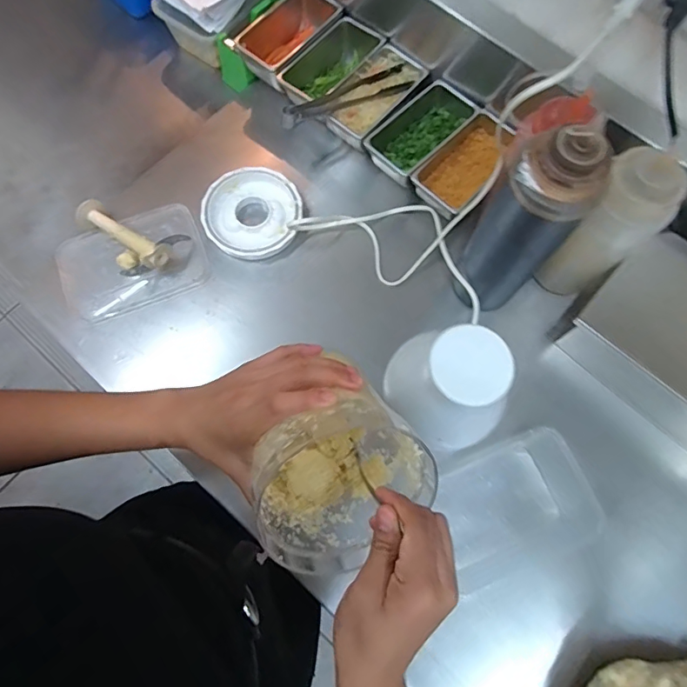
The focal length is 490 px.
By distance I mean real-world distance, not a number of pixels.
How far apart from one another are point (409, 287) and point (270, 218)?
19.4 centimetres

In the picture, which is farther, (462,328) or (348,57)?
(348,57)

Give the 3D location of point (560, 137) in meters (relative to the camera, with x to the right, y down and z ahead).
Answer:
(0.163, -0.154, 0.364)

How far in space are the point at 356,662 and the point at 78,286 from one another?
52.3cm

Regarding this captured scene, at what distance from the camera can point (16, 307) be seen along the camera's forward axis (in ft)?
4.720

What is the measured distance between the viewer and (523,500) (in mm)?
538

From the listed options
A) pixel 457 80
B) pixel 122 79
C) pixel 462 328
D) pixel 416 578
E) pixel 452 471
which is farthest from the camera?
pixel 122 79

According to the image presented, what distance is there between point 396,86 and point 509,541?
55.9cm

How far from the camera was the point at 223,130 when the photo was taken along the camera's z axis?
667 millimetres

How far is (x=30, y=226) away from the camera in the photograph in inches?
25.97

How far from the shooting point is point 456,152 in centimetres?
61.7

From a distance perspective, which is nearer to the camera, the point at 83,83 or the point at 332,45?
the point at 332,45

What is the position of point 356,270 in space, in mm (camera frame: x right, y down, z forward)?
(17, -92, 612)

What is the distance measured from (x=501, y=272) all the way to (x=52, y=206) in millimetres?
588

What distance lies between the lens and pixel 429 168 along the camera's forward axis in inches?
23.23

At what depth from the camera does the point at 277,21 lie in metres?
0.663

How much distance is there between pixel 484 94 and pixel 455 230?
0.615 ft

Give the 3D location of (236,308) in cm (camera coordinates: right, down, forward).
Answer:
(-13.4, -4.4, 61.0)

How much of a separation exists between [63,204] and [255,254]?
28.7 cm

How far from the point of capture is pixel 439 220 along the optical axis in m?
0.598

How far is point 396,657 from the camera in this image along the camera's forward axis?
29.4cm

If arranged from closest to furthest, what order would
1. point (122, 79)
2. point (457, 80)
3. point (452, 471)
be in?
point (452, 471) < point (457, 80) < point (122, 79)

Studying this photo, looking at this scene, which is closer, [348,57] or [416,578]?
[416,578]
